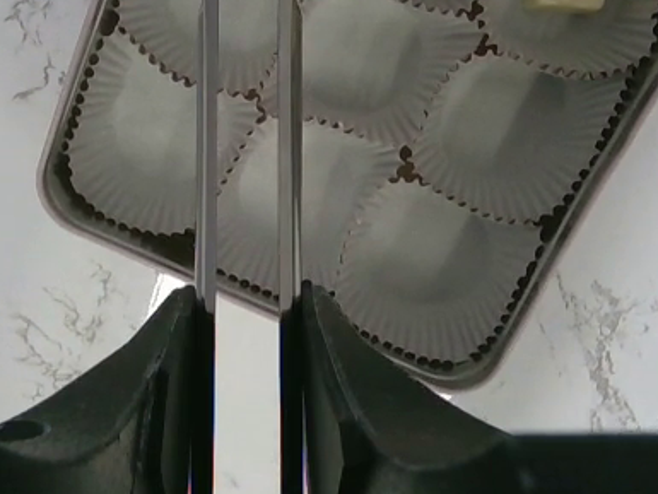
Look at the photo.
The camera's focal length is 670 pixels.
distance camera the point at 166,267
251 mm.
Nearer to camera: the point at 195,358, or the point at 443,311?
The point at 195,358.
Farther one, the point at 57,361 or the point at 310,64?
The point at 57,361.
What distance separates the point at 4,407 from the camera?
320 mm.
